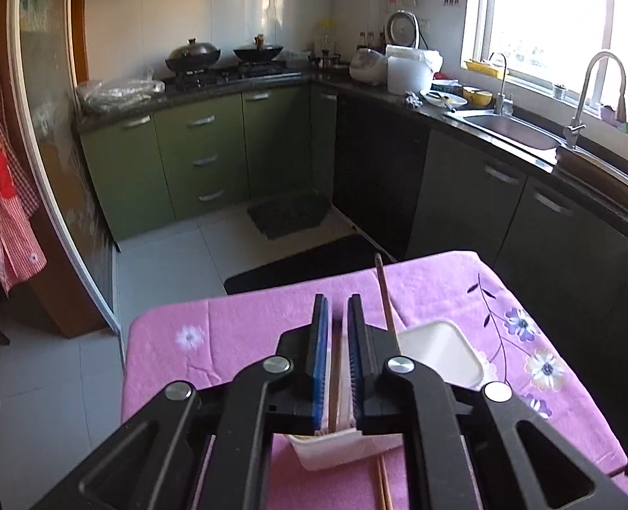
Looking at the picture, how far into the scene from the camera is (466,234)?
39.28 inches

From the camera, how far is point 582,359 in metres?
0.665

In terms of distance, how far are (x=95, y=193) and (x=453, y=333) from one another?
1.777 meters

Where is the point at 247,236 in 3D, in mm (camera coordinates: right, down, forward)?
(-374, -99, 1728)

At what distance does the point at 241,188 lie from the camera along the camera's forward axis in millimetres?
1764

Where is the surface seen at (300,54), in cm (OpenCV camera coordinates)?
(-11.3, -132.7, 177.9)

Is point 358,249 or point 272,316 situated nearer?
point 272,316

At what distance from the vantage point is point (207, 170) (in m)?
1.586

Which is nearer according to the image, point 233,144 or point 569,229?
point 569,229

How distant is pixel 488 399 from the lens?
6.3 centimetres

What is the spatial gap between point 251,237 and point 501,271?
1280mm

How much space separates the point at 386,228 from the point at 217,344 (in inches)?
45.90

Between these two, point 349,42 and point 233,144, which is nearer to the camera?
point 233,144

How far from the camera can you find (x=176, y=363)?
1.196 feet

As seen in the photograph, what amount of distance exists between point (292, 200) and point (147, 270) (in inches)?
38.73

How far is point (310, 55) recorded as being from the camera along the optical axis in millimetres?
1726

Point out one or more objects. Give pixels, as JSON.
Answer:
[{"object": "wooden chopstick", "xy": [334, 383]}]

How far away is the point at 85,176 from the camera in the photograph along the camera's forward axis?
1223 millimetres
